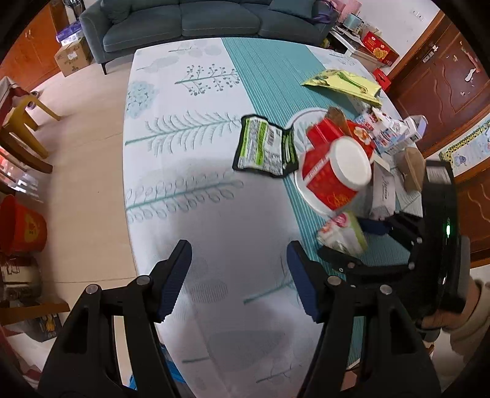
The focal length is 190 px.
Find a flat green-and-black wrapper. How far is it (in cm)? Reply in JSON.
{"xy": [263, 147], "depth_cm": 23.1}
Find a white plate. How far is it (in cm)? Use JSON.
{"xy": [309, 196], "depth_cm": 21.5}
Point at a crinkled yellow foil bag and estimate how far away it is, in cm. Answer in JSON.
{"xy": [342, 85], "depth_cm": 25.2}
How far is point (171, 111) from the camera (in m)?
0.229
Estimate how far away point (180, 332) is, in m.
0.152
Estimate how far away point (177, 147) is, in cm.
21.4
